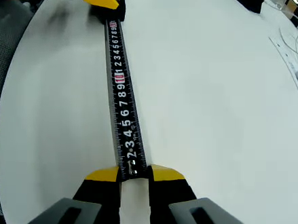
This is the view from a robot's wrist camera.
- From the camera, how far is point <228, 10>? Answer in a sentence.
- The camera is 24.9 cm from point <228, 10>.
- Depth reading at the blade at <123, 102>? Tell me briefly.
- Roughly 13.6 cm from the viewpoint.
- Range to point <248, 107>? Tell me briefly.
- About 16.3 cm.
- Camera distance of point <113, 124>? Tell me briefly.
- Around 13.5 cm.
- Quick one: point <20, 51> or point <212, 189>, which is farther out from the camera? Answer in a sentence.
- That would be point <20, 51>.
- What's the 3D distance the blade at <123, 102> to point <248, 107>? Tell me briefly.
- 16.3 cm or so.
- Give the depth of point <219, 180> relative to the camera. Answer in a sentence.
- I'd say 13.1 cm.
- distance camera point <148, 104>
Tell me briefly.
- 15.1 cm from the camera.
